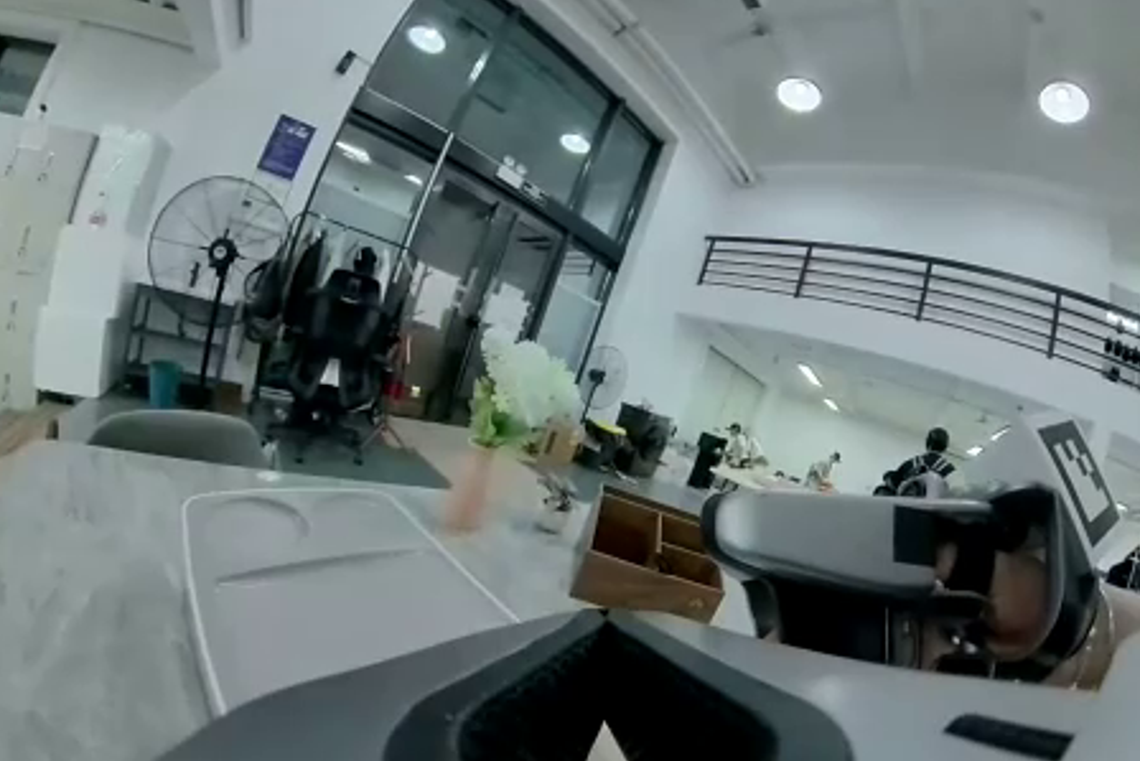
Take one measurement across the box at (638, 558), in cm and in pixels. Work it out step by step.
True size ≈ 21.7 cm
Opposite edges: (584, 540), (721, 586)
Apparent size = √((721 - 584)² + (586 - 540)²) = 145 px
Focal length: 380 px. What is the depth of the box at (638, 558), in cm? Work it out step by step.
Depth = focal length × true size / apparent size = 380 × 21.7 / 145 = 56.9 cm
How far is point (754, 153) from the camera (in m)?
4.859
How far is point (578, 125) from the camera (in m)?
3.935
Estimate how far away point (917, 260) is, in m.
3.591
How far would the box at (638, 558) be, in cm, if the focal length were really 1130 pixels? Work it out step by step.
Depth = focal length × true size / apparent size = 1130 × 21.7 / 145 = 169.1 cm
